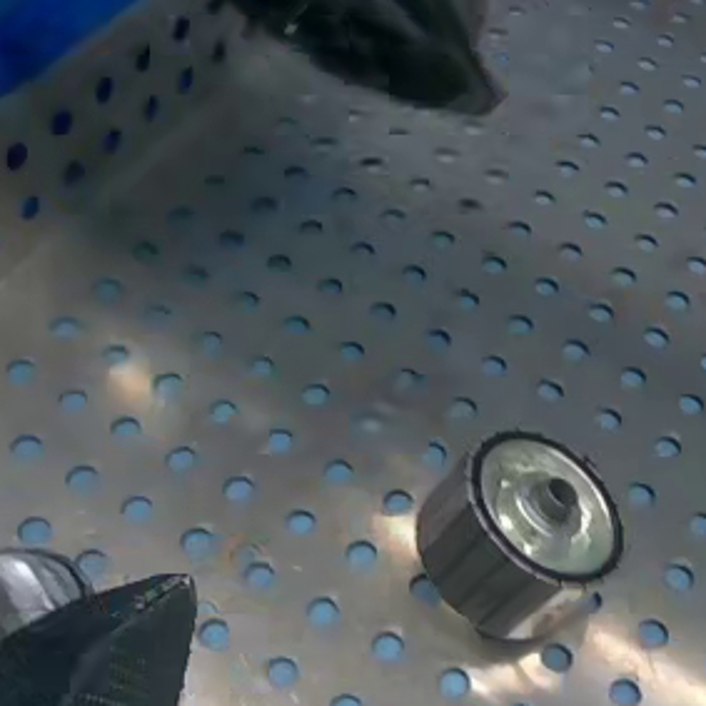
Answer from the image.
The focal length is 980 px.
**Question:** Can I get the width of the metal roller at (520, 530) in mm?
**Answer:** Around 42 mm

